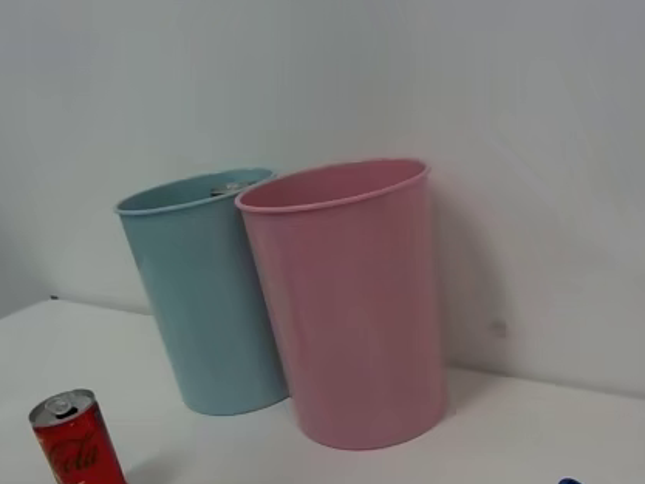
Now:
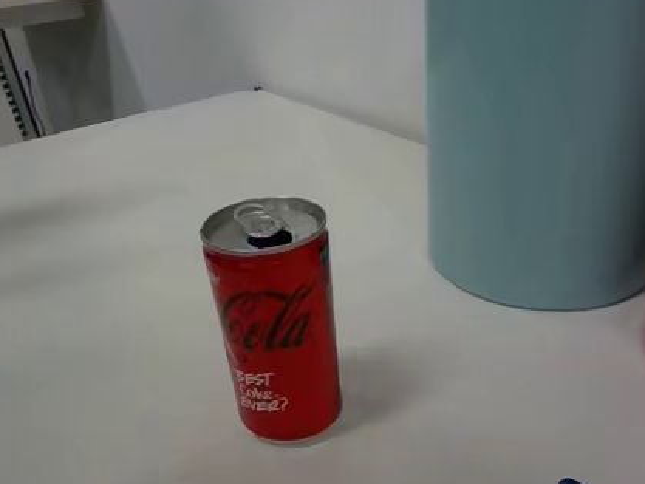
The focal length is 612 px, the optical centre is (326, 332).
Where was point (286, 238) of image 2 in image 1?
[75, 411]
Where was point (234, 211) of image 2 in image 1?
[45, 404]
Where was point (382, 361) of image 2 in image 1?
[155, 465]
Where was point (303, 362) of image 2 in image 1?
[99, 472]
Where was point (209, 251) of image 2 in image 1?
[35, 427]
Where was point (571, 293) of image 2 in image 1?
[256, 399]
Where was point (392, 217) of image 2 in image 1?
[158, 378]
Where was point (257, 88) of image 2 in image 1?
[53, 298]
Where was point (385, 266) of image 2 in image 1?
[155, 411]
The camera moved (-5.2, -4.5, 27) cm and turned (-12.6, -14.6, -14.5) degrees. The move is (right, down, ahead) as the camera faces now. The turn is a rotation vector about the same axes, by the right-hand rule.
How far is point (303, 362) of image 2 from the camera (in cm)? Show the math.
Same point in image 1: (99, 472)
Lens distortion: small
With the camera's turn undone = (99, 472) rotated by (12.6, 14.6, 14.5) degrees = (257, 294)
Shift in y = 294 − 362 = -68 px
Pixels from centre = 294 − 332 = -38 px
Depth = (focal length × move down − pixels from centre × move ahead) ÷ shift = (612 × (-4.5) − (-38) × 27) ÷ (-68) = (-2754 − (-1026)) ÷ (-68) = -1728 ÷ (-68) = 25.4 cm
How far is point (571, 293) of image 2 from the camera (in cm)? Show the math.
Same point in image 1: (256, 399)
Lens distortion: small
With the camera's turn undone = (256, 399) rotated by (12.6, 14.6, 14.5) degrees = (414, 265)
Shift in x = 414 − 571 = -157 px
Pixels from centre = 414 − 326 = 88 px
Depth = (focal length × move right − pixels from centre × move ahead) ÷ shift = (612 × (-5.2) − 88 × 27) ÷ (-157) = (-3182.4 − 2376) ÷ (-157) = -5558.4 ÷ (-157) = 35.4 cm
